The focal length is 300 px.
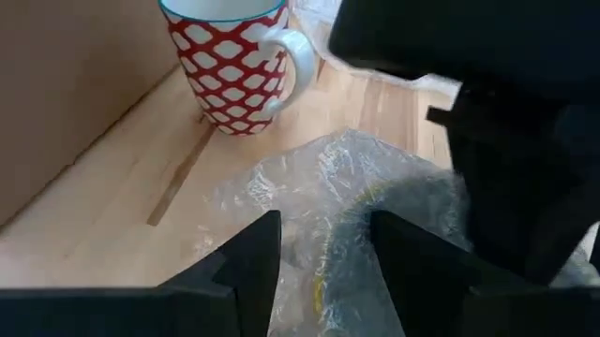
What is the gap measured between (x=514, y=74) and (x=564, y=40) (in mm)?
12

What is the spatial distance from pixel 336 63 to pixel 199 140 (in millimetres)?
163

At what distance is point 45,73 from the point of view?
18.8 cm

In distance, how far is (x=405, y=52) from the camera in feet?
0.210

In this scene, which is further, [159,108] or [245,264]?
[159,108]

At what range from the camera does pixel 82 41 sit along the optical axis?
20.2 centimetres

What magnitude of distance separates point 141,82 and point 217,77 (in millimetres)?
111

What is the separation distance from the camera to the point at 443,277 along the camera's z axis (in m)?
0.064

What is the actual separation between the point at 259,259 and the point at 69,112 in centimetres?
21.7

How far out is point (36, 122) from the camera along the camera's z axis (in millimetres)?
195

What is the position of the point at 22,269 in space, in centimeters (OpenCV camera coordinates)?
(-17.0, 5.9, 18.3)

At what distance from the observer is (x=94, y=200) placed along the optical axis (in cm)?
21.2

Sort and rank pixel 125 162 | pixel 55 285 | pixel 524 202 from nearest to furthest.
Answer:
pixel 524 202 < pixel 55 285 < pixel 125 162

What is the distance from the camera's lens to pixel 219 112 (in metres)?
0.230

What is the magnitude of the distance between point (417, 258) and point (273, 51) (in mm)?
165

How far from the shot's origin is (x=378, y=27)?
0.064 meters

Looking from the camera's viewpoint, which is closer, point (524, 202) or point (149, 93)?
point (524, 202)

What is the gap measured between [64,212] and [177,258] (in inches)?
3.55

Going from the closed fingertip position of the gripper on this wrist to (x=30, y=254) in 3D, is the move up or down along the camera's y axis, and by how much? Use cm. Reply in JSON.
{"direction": "down", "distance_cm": 3.3}

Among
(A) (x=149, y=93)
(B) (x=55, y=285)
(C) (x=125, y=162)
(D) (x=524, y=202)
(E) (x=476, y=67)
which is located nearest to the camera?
(E) (x=476, y=67)

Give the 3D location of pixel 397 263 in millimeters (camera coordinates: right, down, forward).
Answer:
(27, 26, 86)

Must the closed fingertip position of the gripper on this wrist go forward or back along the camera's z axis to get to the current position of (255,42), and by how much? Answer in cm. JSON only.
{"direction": "forward", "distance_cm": 7.5}

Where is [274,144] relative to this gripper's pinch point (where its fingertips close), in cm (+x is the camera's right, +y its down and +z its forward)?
(-3.3, -4.1, 13.9)

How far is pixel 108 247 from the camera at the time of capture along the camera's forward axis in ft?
0.633

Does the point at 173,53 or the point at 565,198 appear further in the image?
the point at 173,53

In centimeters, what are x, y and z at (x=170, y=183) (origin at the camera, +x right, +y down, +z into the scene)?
(-9.8, 0.9, 22.3)

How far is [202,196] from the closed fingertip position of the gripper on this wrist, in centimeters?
13.6
